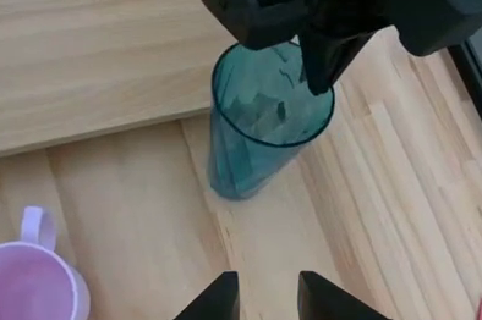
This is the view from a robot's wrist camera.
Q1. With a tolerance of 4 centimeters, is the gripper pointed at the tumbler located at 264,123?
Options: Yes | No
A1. Yes

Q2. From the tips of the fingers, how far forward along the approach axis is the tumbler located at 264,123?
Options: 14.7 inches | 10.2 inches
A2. 10.2 inches

